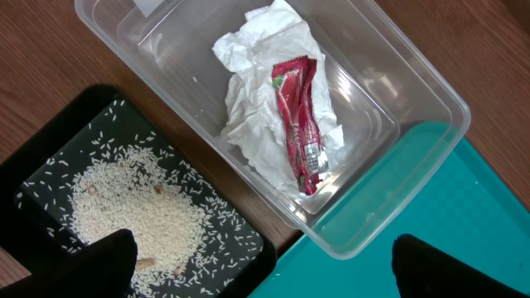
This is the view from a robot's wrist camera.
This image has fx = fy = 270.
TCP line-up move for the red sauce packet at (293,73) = Right by 2.8cm / up by 2.2cm
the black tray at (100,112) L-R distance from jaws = Left by 18.7cm
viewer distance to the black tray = 30.2cm
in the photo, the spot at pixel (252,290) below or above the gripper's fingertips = Below
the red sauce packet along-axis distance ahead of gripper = 20.9cm
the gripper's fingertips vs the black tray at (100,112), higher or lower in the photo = Lower
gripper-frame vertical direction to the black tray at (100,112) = Down
